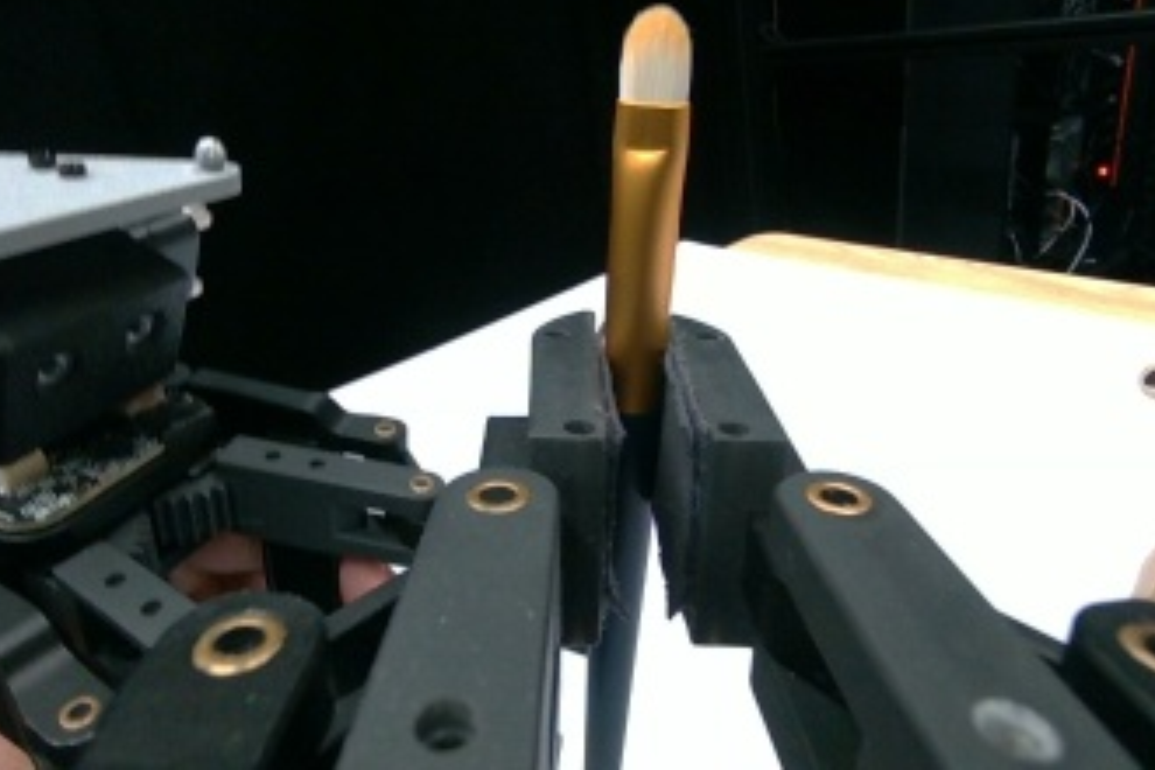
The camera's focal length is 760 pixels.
Q: What's the distance from my viewpoint to the gold ferrule at (649,141)? Use a full sentence.
A: The camera is separated from the gold ferrule at (649,141) by 3.5 in.
Q: What size is the gold ferrule at (649,141) along its longest edge? Use a full sentence.
A: The true length of the gold ferrule at (649,141), not its pixel size, is 1.6 in.
